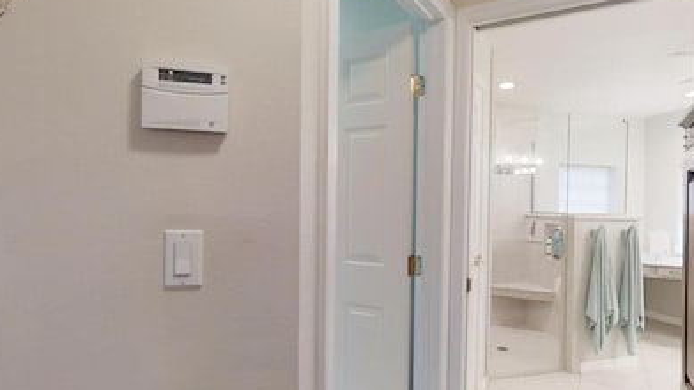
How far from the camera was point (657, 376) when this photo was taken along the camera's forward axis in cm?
344

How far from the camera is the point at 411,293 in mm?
1965

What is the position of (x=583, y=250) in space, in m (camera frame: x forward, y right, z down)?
(3.72, 1.96, 0.46)

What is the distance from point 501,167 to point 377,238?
3.19 meters

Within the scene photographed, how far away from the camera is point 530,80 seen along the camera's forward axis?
402 centimetres

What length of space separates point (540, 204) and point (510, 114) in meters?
1.06

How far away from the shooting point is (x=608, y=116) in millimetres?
5219

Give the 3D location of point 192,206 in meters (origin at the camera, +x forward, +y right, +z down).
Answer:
(1.02, -0.32, 0.02)

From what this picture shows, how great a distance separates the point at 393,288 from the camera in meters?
1.99

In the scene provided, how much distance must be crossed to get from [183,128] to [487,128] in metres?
2.36

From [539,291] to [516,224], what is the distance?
963 millimetres

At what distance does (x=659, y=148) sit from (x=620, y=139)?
415 millimetres

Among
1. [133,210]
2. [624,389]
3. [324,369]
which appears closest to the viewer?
[133,210]

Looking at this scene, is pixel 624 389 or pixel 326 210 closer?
pixel 326 210

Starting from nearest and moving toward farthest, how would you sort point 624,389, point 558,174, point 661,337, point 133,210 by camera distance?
point 133,210, point 624,389, point 661,337, point 558,174

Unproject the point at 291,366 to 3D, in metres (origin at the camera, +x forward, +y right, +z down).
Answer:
(1.09, -0.12, 0.39)

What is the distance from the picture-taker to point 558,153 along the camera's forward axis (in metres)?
5.24

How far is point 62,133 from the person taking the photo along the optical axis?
0.90 m

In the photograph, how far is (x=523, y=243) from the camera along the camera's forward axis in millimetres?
4477

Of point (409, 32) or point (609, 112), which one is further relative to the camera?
point (609, 112)

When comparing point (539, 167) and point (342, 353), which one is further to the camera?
point (539, 167)

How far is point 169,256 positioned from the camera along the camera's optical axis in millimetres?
989

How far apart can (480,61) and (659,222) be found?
3733 mm
